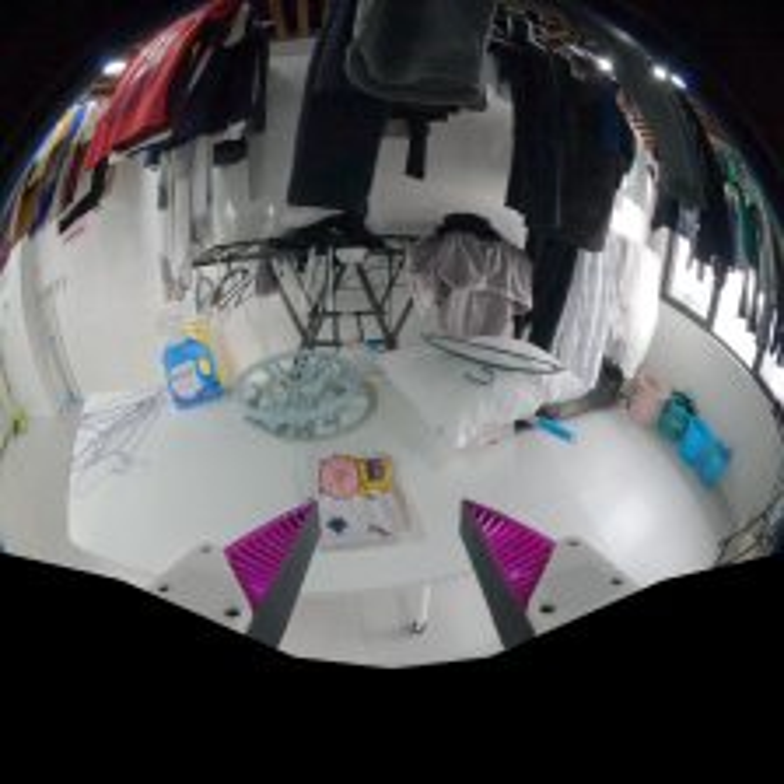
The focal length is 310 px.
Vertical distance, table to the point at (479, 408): 4.3 inches
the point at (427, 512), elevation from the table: 0.0 inches
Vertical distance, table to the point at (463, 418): 3.8 inches
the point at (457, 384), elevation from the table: 5.1 inches
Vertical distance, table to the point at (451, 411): 3.9 inches
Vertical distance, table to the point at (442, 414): 3.4 inches
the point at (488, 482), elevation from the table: 0.0 inches
